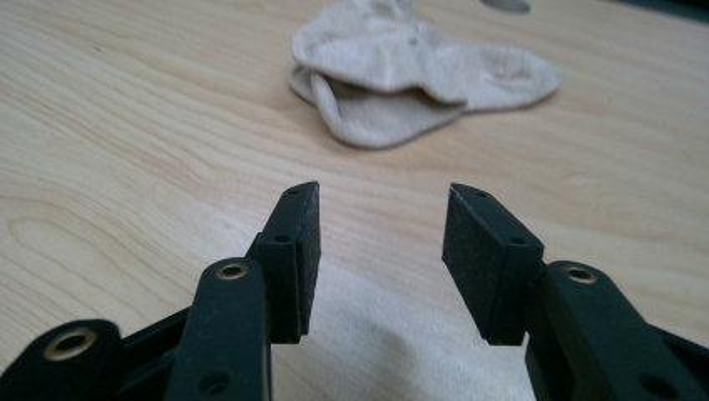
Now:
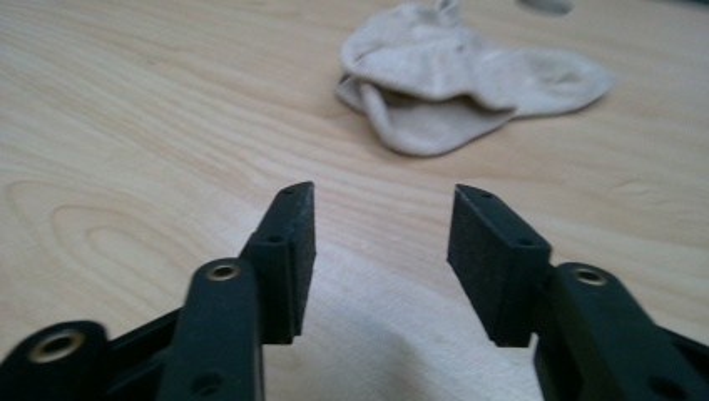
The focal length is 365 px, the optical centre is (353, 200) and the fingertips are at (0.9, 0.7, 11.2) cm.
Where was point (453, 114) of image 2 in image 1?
[405, 107]
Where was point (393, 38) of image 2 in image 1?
[345, 29]
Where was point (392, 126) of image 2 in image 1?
[341, 117]
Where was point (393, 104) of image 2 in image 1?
[344, 96]
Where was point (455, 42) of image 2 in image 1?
[408, 35]
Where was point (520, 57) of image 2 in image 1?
[476, 53]
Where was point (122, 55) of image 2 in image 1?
[67, 41]
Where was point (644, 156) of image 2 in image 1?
[589, 150]
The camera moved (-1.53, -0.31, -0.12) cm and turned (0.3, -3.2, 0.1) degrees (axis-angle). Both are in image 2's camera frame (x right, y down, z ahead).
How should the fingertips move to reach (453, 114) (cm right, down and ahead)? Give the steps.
Match in image 1: (405, 107)
Lens distortion: small
Without the rotation = (405, 107) rotated by (-0.3, 3.2, -0.1) degrees = (426, 108)
Shift in x = 426 - 453 = -27 px
Pixels from centre = 426 - 353 = 73 px
Depth = (focal length × move right - pixels from centre × move ahead) / shift = (365 × (-1.53) - 73 × (-0.12)) / (-27) = (-558.45 - (-8.76)) / (-27) = -549.69 / (-27) = 20.4 cm
Right of the camera = (x - centre x) × depth / focal length = (453 - 353) × 20.4 / 365 = 5.6 cm
Down from the camera = (y - centre y) × depth / focal length = (114 - 200) × 20.4 / 365 = -4.8 cm
Offset = (right, down, depth) - fingertips = (5.6, -4.8, 20.4) - (0.9, 0.7, 11.2) = (4.7, -5.5, 9.2) cm
Would the fingertips close on that exact spot? no
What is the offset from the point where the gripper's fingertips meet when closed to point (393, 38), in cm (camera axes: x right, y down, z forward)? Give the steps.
Match in image 1: (345, 29)
Lens distortion: small
Without the rotation = (345, 29) rotated by (-0.3, 3.2, -0.1) degrees = (365, 31)
Shift in x = 365 - 393 = -28 px
Pixels from centre = 365 - 353 = 12 px
Depth = (focal length × move right - pixels from centre × move ahead) / shift = (365 × (-1.53) - 12 × (-0.12)) / (-28) = (-558.45 - (-1.44)) / (-28) = -557.01 / (-28) = 19.9 cm
Right of the camera = (x - centre x) × depth / focal length = (393 - 353) × 19.9 / 365 = 2.2 cm
Down from the camera = (y - centre y) × depth / focal length = (38 - 200) × 19.9 / 365 = -8.8 cm
Offset = (right, down, depth) - fingertips = (2.2, -8.8, 19.9) - (0.9, 0.7, 11.2) = (1.3, -9.5, 8.7) cm
Would the fingertips close on that exact spot? no
